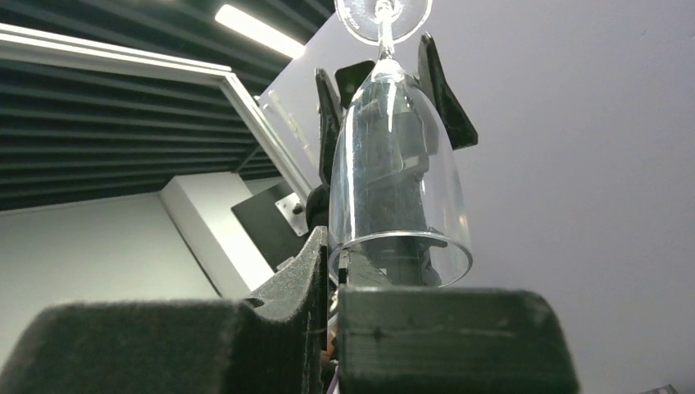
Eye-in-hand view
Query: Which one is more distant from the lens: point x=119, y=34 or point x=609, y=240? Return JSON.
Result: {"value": "point x=119, y=34"}
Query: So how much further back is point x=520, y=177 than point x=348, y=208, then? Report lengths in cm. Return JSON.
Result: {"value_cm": 44.1}
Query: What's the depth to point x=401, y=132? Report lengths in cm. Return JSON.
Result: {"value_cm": 14.9}
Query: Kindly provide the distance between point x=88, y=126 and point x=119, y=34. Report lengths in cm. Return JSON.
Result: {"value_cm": 71.2}
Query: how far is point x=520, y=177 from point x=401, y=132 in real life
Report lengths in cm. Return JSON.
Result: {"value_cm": 49.7}
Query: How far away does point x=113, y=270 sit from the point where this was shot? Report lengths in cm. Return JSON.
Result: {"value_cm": 252.7}
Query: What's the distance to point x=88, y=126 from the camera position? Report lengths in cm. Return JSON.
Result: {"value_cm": 230.6}
